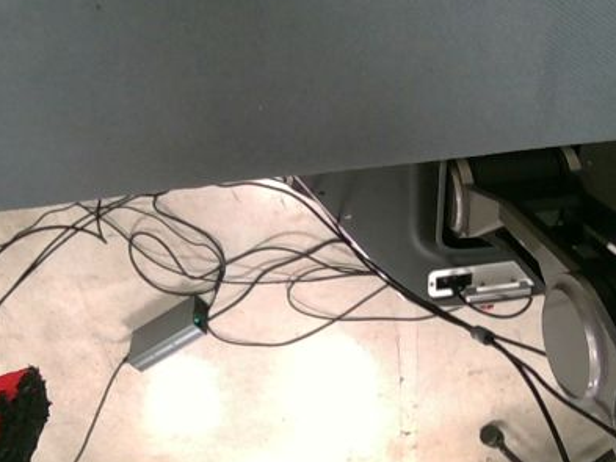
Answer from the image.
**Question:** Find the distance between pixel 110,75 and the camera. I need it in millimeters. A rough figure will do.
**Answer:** approx. 182 mm

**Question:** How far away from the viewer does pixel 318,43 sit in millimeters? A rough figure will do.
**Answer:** approx. 184 mm

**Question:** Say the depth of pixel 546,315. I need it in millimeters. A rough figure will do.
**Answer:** approx. 580 mm

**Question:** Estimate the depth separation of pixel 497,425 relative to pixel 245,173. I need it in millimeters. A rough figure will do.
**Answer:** approx. 1627 mm

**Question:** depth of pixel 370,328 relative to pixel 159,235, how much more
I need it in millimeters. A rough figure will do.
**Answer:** approx. 233 mm

